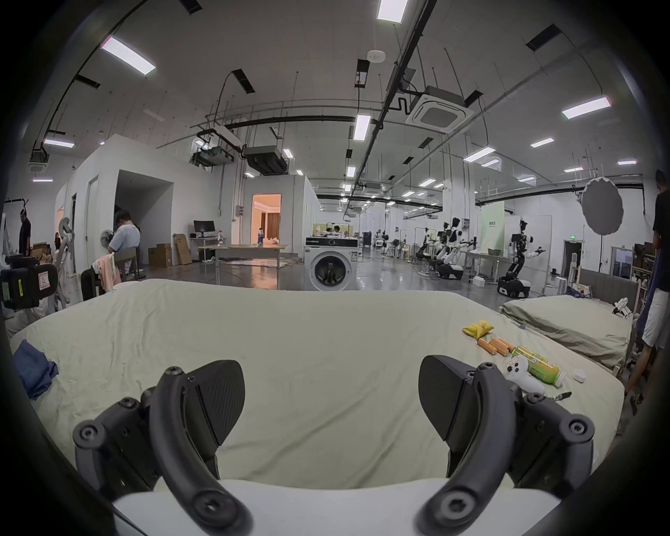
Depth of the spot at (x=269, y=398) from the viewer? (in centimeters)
approx. 30.1 cm
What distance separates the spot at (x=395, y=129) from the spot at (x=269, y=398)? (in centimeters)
approx. 829.7 cm
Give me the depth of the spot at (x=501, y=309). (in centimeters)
approx. 122.3 cm
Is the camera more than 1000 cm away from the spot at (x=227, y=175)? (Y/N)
N
